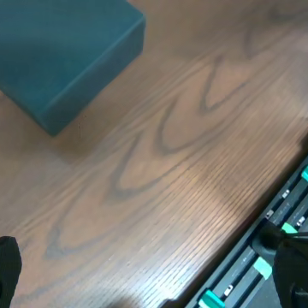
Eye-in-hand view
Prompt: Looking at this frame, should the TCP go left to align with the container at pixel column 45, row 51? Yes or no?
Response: yes

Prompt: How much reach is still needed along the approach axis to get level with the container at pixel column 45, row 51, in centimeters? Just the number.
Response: 30

